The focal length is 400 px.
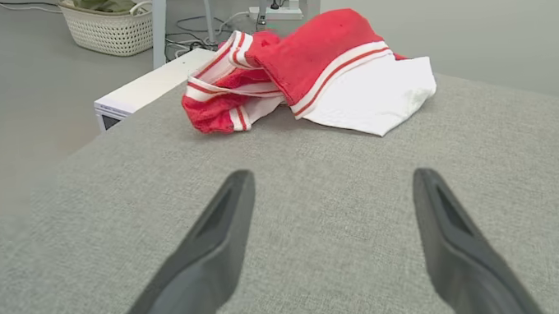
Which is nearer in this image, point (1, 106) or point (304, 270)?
point (304, 270)

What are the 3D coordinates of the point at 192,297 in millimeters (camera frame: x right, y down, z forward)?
(-15, 25, 73)

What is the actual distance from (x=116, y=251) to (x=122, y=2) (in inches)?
53.57

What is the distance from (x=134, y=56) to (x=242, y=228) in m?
1.461

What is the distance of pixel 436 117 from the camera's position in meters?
0.371

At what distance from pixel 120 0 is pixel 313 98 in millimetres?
1306

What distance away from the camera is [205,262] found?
0.256ft

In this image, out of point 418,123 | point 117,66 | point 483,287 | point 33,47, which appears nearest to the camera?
point 483,287

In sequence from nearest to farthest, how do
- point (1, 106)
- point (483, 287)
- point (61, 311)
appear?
1. point (483, 287)
2. point (61, 311)
3. point (1, 106)

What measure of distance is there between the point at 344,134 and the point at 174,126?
0.514 feet

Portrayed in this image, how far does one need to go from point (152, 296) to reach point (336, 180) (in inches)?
9.37

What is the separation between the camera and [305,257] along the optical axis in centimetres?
24.9

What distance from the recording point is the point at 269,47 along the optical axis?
321mm

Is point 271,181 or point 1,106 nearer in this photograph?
point 271,181

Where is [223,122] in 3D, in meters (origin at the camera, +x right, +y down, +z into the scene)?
(-0.048, -0.030, 0.350)

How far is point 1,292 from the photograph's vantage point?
0.820 feet

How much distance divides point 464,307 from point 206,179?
0.837 ft

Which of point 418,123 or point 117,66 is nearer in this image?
point 418,123

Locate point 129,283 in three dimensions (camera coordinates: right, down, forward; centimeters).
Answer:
(-8.8, 7.4, 24.4)

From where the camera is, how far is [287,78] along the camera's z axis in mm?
326

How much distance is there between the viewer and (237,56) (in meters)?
0.322

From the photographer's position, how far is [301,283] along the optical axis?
235 mm

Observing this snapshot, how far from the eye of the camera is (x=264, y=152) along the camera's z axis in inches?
13.13
